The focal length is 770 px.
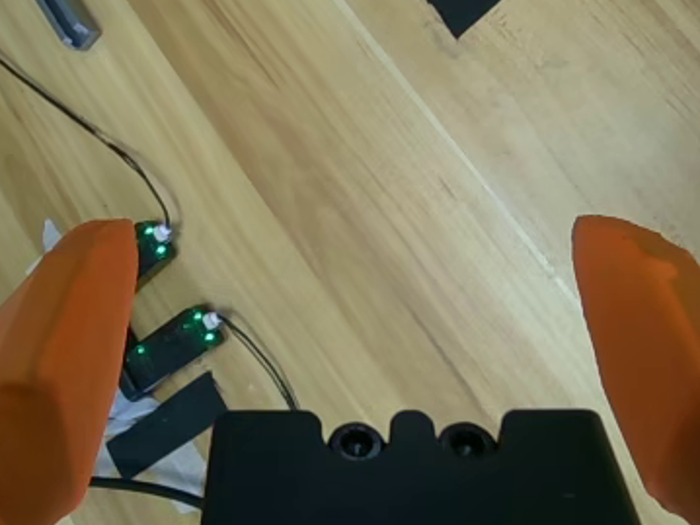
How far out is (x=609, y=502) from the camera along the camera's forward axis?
75 millimetres

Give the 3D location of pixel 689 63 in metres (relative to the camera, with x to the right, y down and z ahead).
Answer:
(0.126, -0.074, 0.282)

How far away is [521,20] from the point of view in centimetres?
30.5

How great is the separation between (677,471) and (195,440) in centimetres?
32.7

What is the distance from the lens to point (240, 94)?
14.45 inches

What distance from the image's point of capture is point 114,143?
405 millimetres

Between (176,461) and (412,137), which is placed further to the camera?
(176,461)

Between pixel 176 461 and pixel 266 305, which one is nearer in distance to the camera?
pixel 266 305

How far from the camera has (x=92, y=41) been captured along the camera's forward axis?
0.400 m

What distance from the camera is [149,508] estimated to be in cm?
42.5

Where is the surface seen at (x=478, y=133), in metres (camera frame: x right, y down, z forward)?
(0.054, -0.054, 0.319)

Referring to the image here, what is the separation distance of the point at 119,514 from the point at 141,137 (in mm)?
211

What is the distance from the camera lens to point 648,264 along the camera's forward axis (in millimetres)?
117

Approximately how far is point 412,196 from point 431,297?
4.5cm

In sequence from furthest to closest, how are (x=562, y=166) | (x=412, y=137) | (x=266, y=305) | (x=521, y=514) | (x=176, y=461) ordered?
1. (x=176, y=461)
2. (x=266, y=305)
3. (x=412, y=137)
4. (x=562, y=166)
5. (x=521, y=514)

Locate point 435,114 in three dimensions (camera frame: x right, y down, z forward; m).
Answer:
(0.037, -0.064, 0.326)

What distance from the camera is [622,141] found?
0.969 ft

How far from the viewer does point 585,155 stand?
0.991 ft

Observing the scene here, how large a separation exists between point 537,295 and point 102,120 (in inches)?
9.69

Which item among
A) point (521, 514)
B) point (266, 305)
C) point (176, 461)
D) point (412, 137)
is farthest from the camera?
point (176, 461)

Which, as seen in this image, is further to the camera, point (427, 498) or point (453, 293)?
point (453, 293)

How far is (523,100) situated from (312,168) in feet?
0.334
